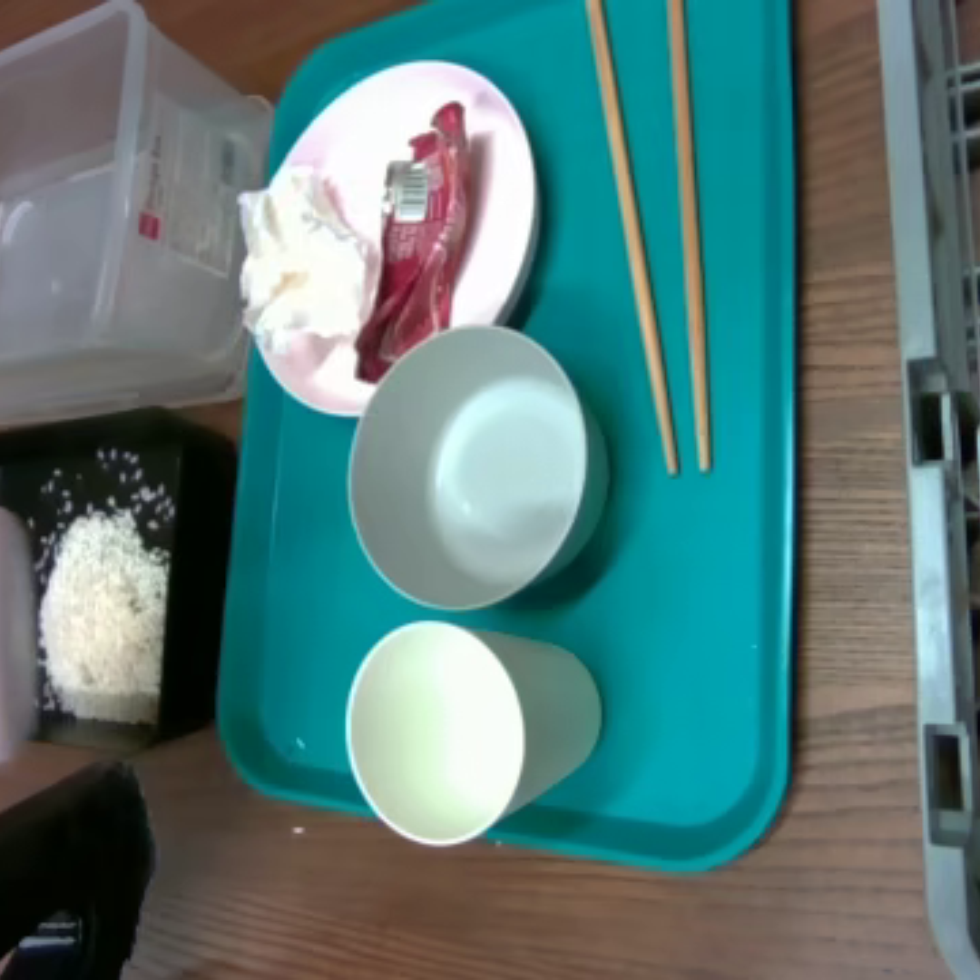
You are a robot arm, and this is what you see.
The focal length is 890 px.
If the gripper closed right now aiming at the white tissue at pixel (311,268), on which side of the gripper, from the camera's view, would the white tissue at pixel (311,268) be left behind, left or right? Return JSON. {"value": "left"}
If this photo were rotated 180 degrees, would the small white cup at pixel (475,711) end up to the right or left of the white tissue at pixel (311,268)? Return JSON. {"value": "left"}
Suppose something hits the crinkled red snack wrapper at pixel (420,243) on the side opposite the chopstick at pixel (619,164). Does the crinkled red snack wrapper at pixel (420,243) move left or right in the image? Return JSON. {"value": "right"}
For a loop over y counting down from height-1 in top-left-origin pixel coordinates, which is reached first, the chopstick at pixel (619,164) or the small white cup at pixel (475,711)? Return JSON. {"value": "the small white cup"}
